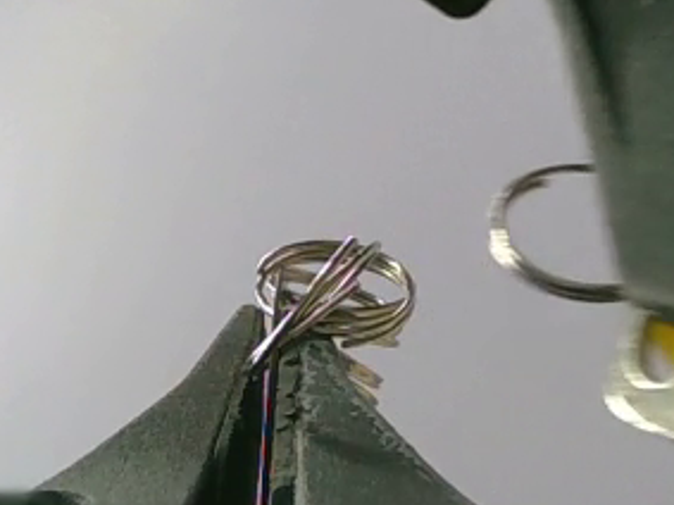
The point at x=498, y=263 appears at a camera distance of 0.781 metres.
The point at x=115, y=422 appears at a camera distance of 0.813 metres.
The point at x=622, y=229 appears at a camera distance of 0.079 metres.
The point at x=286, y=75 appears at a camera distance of 0.870 metres.
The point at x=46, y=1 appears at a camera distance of 0.966 metres.
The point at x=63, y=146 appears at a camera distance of 0.904 metres.
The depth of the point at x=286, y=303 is 0.141 metres.
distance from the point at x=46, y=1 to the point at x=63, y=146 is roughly 0.179 metres
